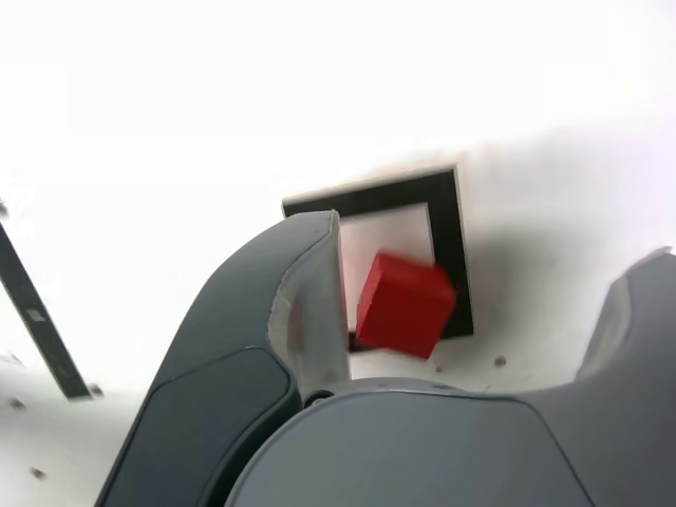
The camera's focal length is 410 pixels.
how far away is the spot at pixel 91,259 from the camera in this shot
Somewhere near 9.9 in.

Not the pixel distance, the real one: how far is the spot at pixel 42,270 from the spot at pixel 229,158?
My estimate is 5.6 in.

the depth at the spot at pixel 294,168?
I'd estimate 8.9 in.

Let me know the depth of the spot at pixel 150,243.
Roughly 9.7 in.

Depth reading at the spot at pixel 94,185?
Around 9.3 in.

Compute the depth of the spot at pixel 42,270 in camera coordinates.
Somewhere near 10.1 in.

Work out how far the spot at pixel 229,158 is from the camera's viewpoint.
I'd say 8.9 in.

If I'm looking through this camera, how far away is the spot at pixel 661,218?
About 8.9 in from the camera.

